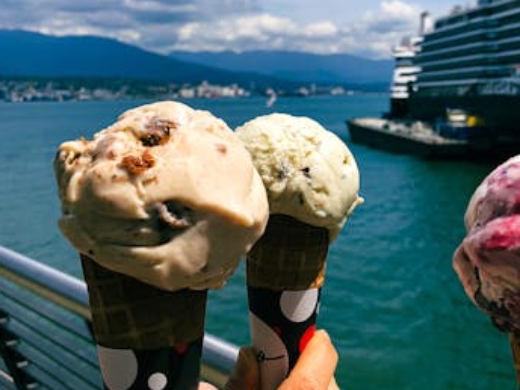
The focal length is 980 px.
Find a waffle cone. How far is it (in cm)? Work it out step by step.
Position in the image: (141, 310)
Edge pixels: (88, 295), (203, 327)
Size in pixels = √((203 − 88)² + (327 − 295)²) = 119 px
True size ≈ 4.1 cm
Distance from the camera = focal length × true size ÷ size in pixels = 980 × 4.1 ÷ 119 = 33.8 cm
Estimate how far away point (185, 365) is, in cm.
33.8
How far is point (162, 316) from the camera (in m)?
0.338
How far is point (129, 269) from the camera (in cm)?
32.4
